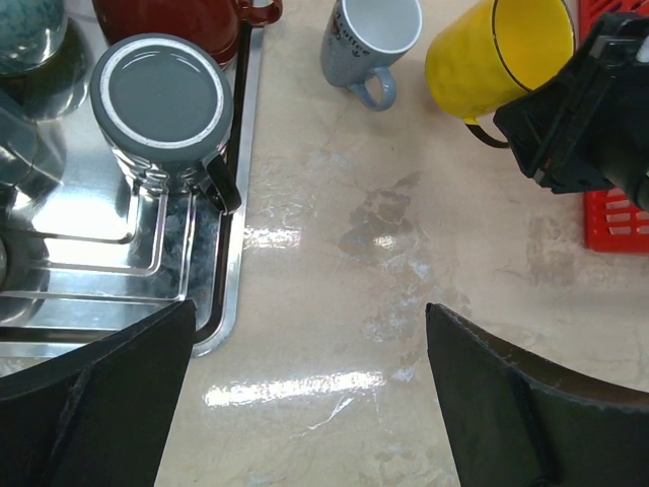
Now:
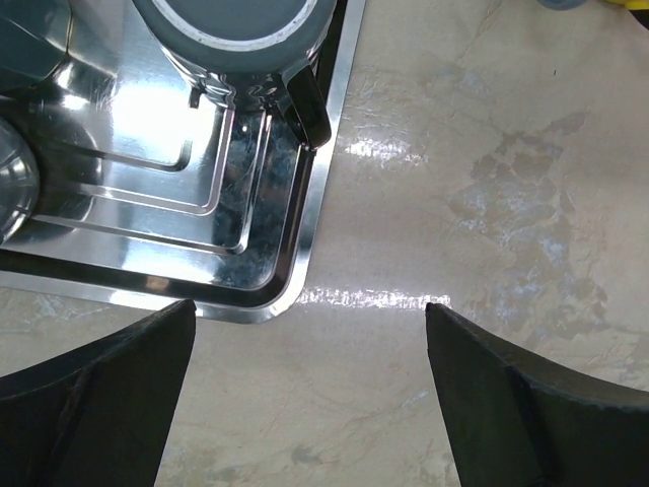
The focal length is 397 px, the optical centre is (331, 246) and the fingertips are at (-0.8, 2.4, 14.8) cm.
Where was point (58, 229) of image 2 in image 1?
[22, 302]
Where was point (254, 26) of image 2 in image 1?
[179, 133]
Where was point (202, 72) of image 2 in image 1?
[145, 163]
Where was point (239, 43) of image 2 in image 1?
[170, 143]
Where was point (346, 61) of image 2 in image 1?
[246, 153]
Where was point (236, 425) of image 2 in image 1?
[190, 459]
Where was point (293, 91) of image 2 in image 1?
[211, 171]
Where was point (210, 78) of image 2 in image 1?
[150, 168]
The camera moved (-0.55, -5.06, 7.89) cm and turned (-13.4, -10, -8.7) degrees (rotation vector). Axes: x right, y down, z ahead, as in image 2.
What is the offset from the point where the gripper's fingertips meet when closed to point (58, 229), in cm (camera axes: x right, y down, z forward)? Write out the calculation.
Match in image 1: (22, 302)
Lens distortion: small
Without the rotation = (22, 302) rotated by (13.4, 10, 8.7) degrees = (121, 170)
Parallax in x = 121 - 58 = 63 px
Pixels from centre = 121 - 331 = -210 px
Depth = (focal length · move right - pixels from centre · move ahead) / parallax = (397 · (-0.55) - (-210) · 7.89) / 63 = (-218.35 - (-1656.9)) / 63 = 1438.55 / 63 = 22.8 cm
Right of the camera ≈ -15.9 cm
Down from the camera ≈ -1.0 cm
From the fingertips = (right, down, depth) - fingertips = (-15.9, -1.0, 22.8) - (-0.8, 2.4, 14.8) = (-15.1, -3.4, 8.0) cm
Between the fingers? no
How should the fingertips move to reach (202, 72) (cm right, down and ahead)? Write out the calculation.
Match in image 1: (145, 163)
Lens distortion: small
Without the rotation = (145, 163) rotated by (13.4, 10, 8.7) degrees = (234, 45)
Parallax in x = 234 - 202 = 32 px
Pixels from centre = 234 - 331 = -97 px
Depth = (focal length · move right - pixels from centre · move ahead) / parallax = (397 · (-0.55) - (-97) · 7.89) / 32 = (-218.35 - (-765.33)) / 32 = 546.98 / 32 = 17.1 cm
Right of the camera = (x - centre x) · depth / focal length = (202 - 331) · 17.1 / 397 = -5.6 cm
Down from the camera = (y - centre y) · depth / focal length = (72 - 246) · 17.1 / 397 = -7.5 cm
From the fingertips = (right, down, depth) - fingertips = (-5.6, -7.5, 17.1) - (-0.8, 2.4, 14.8) = (-4.8, -9.9, 2.3) cm
Between the fingers? no
